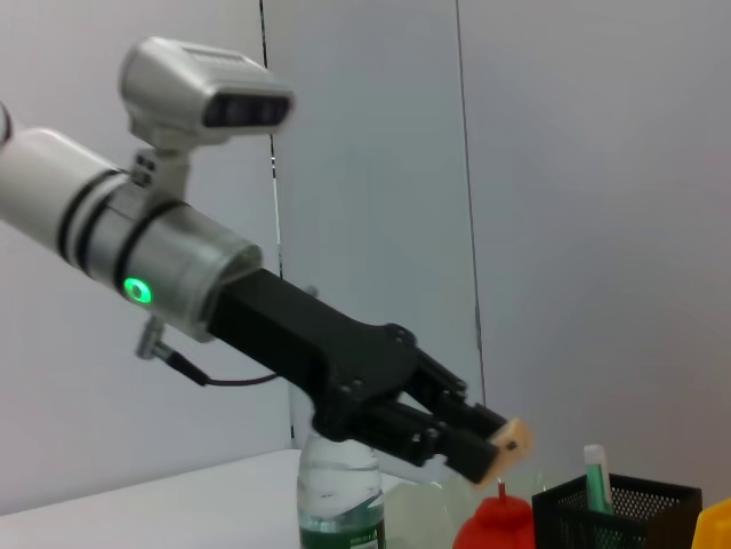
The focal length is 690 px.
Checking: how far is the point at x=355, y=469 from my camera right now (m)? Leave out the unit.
0.480
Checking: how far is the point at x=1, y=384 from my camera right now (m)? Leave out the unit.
0.841
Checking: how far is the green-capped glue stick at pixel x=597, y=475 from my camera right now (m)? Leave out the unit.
0.449
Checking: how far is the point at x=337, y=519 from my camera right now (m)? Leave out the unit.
0.467
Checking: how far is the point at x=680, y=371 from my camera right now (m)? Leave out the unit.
0.570
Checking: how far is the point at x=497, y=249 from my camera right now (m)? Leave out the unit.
0.717
